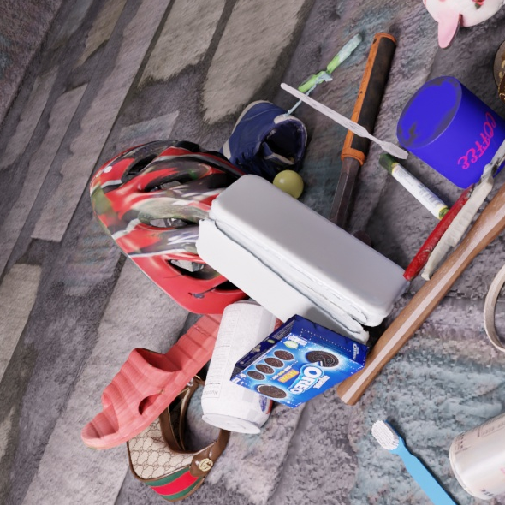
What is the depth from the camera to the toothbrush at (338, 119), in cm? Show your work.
Opposite edges: (280, 84), (407, 158)
True size parallel to the image plane ≈ 15.6 cm
Apparent size = √((407 − 280)² + (158 − 84)²) = 147 px
Focal length ≈ 790 px
Distance from the camera = focal length × true size ÷ apparent size = 790 × 15.6 ÷ 147 = 83.8 cm
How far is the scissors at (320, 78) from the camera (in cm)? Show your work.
Opposite edges: (287, 110), (360, 43)
True size parallel to the image plane ≈ 13.2 cm
Apparent size = √((360 − 287)² + (110 − 43)²) = 99 px
Distance from the camera = focal length × true size ÷ apparent size = 790 × 13.2 ÷ 99 = 105.3 cm
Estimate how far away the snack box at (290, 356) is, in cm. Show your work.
Opposite edges: (230, 378), (367, 347)
True size parallel to the image plane ≈ 14.1 cm
Apparent size = √((367 − 230)² + (378 − 347)²) = 140 px
Distance from the camera = focal length × true size ÷ apparent size = 790 × 14.1 ÷ 140 = 79.6 cm
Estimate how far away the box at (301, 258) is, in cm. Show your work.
Opposite edges: (209, 208), (382, 320)
True size parallel to the image plane ≈ 21.2 cm
Apparent size = √((382 − 209)² + (320 − 208)²) = 206 px
Distance from the camera = focal length × true size ÷ apparent size = 790 × 21.2 ÷ 206 = 81.3 cm
